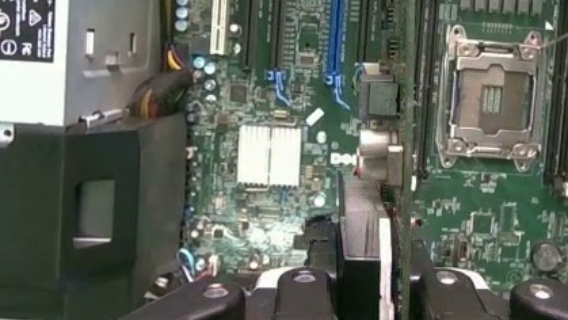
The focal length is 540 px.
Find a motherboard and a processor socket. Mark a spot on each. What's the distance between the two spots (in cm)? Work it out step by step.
Motherboard: pixel (288, 31), depth ≈ 38.1 cm
Processor socket: pixel (490, 110), depth ≈ 38.6 cm
Offset in the image plane ≈ 15.6 cm
Depth offset = 38.6 - 38.1 = 0.5 cm
Straight-line distance = sqrt(offset in the image plane^2 + depth offset^2) = sqrt(15.6^2 + 0.5^2) = 15.6 cm
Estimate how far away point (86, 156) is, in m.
0.25
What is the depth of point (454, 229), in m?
0.39
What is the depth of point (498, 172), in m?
0.39
